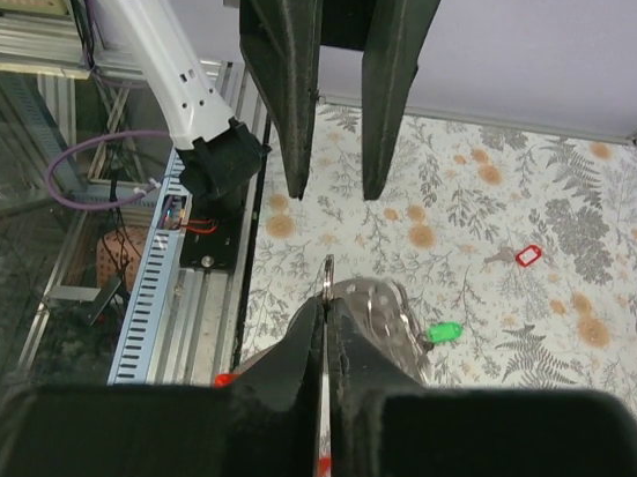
> Measured from the camera, is point (533,142) farther than point (298,225)? Answer yes or no.
Yes
> Tell me the distance from the viewpoint to point (320,75). (Unit: metres)
Roughly 0.802 m
> Give me the depth of point (199,168). (Unit: metres)
Roughly 0.505 m
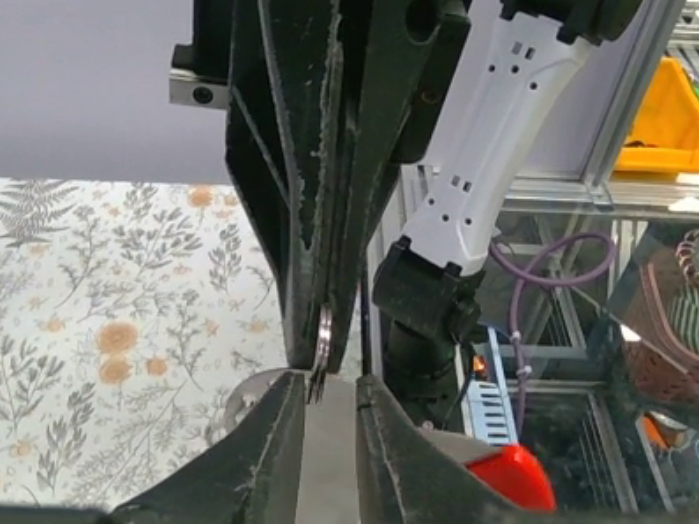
> Measured from the camera, is point (307,90) farther than point (632,87)? Answer yes or no.
No
> Tell me the distance from the viewpoint to point (587,313). (Unit: metres)
Roughly 0.737 m
> Give me the depth of point (481,373). (Unit: metres)
Roughly 0.672 m
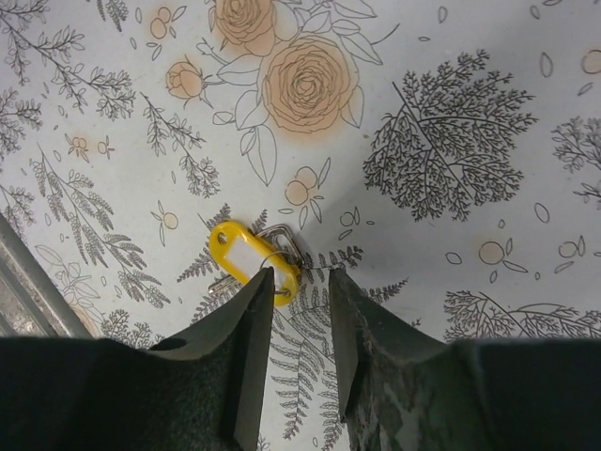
> Measured from the camera, is point (242,21) farther than point (197,421)? Answer yes or no.
Yes
> Tell me the distance from the viewpoint to point (115,22). (Unit: metres)
Roughly 0.169 m
> Give me the depth of point (452,312). (Unit: metres)
Roughly 0.149 m
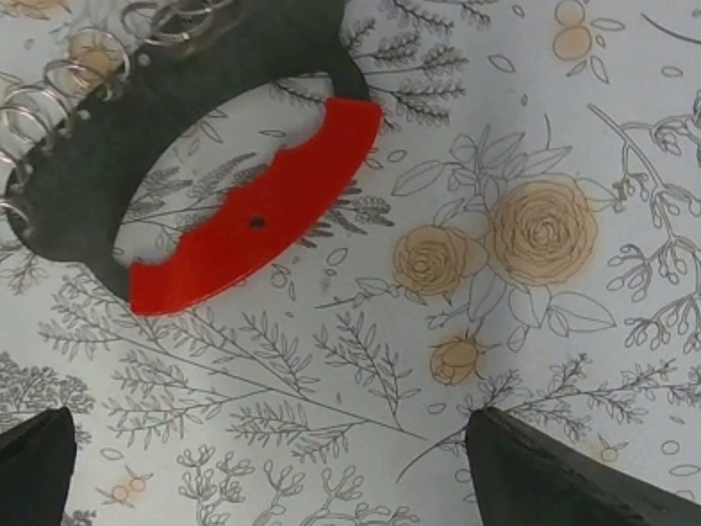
> Tell me the distance from the viewpoint to point (653,312). (Unit: metres)
Roughly 0.270 m
> Give me the depth of point (296,432). (Unit: metres)
Roughly 0.273 m
